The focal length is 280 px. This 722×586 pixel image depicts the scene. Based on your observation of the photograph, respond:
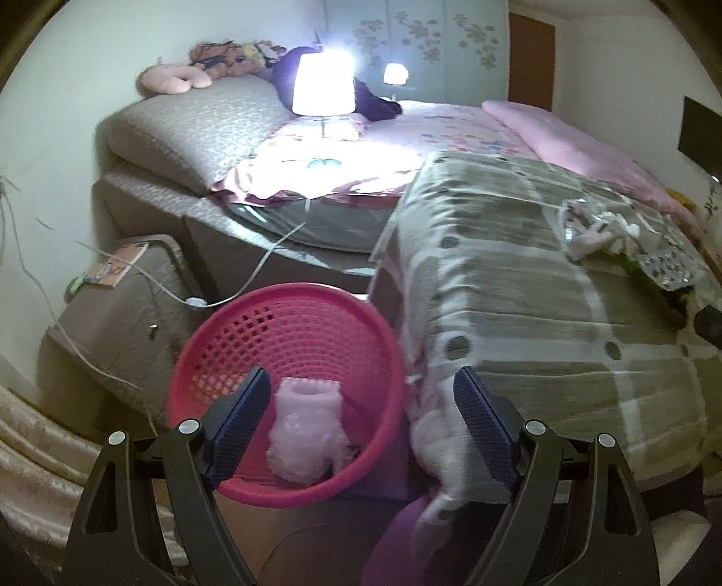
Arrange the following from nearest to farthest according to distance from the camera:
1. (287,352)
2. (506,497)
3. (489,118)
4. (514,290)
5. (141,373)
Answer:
(506,497)
(514,290)
(287,352)
(141,373)
(489,118)

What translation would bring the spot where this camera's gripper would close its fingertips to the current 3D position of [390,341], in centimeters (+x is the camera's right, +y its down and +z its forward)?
(2.4, -0.1, 9.4)

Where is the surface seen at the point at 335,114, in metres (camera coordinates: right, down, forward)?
(-0.066, -0.488, 0.613)

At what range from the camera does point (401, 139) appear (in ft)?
3.06

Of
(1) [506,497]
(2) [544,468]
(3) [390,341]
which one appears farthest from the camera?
(3) [390,341]

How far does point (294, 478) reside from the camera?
21.9 centimetres

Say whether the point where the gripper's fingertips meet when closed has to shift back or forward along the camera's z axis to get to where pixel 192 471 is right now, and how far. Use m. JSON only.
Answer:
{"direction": "back", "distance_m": 0.079}

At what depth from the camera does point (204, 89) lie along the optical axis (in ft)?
2.49

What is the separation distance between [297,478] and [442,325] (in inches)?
7.71

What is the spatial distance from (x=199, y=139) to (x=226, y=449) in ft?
3.13

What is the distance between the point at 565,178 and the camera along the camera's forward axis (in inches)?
13.43

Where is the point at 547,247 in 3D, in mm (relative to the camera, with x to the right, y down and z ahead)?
(170, -48, 210)

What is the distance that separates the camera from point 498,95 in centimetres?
246.6

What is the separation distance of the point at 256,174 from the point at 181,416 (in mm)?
757

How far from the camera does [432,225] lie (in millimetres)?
245

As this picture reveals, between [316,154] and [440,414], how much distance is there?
3.060 feet

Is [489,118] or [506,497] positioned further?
[489,118]

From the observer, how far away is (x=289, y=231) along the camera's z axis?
0.73 meters

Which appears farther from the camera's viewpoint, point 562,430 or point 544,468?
point 562,430

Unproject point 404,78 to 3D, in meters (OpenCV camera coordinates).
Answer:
(0.354, -1.826, 1.741)

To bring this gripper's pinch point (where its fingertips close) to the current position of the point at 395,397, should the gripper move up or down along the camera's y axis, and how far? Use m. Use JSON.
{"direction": "down", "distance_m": 0.036}

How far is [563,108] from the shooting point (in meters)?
2.43

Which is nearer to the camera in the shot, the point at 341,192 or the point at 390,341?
the point at 390,341

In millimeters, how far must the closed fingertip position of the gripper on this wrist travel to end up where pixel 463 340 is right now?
66

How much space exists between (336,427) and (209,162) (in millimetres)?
832

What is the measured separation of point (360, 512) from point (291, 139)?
1.24 metres

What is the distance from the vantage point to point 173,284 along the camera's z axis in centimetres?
69.0
